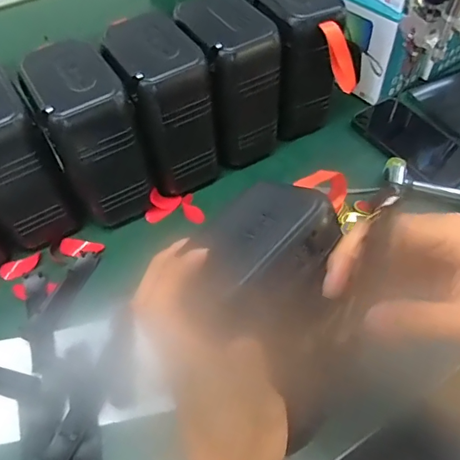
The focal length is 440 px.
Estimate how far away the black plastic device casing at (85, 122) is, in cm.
43.1
